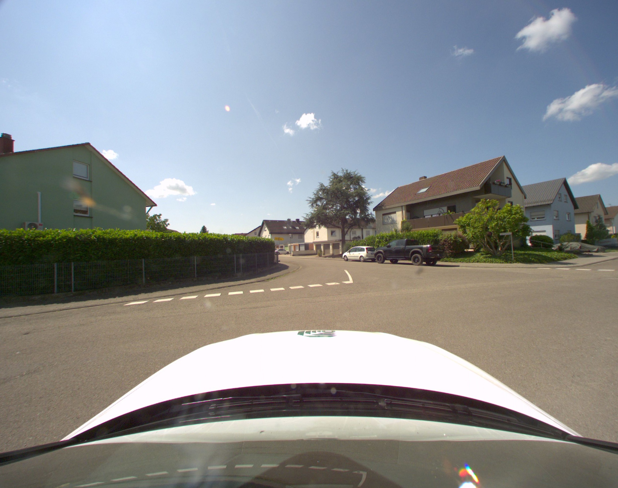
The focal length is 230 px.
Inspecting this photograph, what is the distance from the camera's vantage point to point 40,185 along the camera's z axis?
14710 mm

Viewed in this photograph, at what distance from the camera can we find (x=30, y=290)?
8188 mm

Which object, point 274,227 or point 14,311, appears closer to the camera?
point 14,311

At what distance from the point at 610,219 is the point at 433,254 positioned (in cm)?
7351

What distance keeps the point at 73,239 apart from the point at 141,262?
7.61 ft

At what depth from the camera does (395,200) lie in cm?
3181

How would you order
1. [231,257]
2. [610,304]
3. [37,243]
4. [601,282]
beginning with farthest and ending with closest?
[231,257] → [37,243] → [601,282] → [610,304]

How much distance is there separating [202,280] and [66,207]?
13.0m

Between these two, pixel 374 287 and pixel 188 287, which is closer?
pixel 374 287

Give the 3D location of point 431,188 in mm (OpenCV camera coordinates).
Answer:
(14468, -6553, 28240)

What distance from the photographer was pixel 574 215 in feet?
145

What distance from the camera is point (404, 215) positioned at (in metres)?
29.6

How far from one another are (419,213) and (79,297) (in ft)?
100

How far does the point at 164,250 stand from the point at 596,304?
1443 cm

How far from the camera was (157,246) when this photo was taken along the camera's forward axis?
1068 centimetres

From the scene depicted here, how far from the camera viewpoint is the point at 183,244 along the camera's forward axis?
11.4 m

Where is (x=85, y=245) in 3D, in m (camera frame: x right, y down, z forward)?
(-8.78, 0.12, 8.91)

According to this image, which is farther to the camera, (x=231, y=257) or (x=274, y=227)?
(x=274, y=227)

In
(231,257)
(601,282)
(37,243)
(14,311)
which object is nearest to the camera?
(14,311)

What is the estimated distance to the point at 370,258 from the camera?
22.9 metres

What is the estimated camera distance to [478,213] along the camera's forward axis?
17835 mm

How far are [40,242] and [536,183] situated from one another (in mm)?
55158

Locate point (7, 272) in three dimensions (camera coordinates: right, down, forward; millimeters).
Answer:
(-10403, 1015, 7880)
